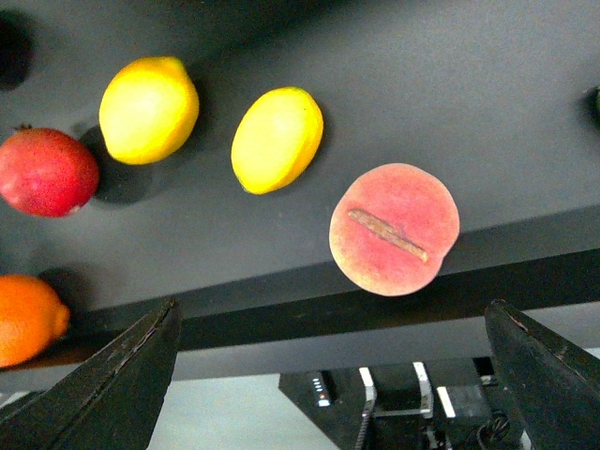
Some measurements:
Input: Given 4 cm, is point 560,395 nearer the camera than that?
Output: no
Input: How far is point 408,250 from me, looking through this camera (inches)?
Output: 8.8 in
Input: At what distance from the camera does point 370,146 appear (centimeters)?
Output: 27.1 cm
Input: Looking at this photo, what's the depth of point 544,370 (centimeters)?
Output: 7.9 cm
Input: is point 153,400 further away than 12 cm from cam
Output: no
